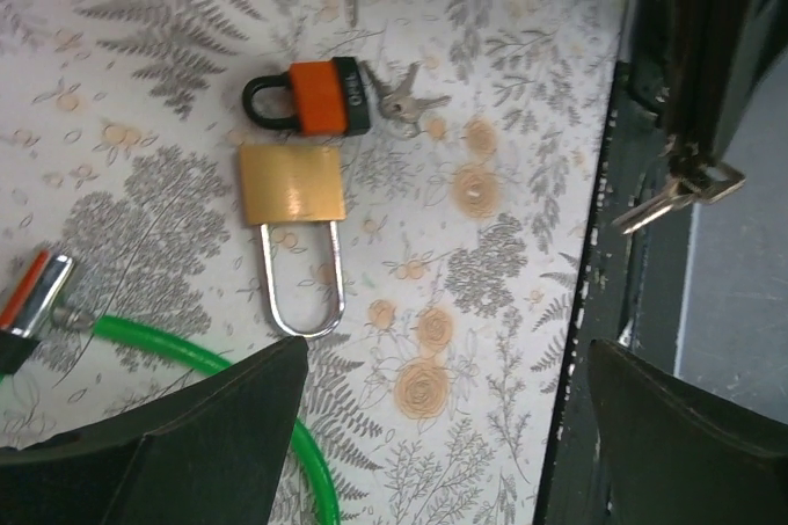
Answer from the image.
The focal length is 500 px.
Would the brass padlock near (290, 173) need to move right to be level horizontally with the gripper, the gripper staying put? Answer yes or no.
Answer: Yes
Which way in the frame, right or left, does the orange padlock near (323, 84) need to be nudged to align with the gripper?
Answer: right
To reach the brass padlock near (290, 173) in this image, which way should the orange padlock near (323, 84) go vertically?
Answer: down
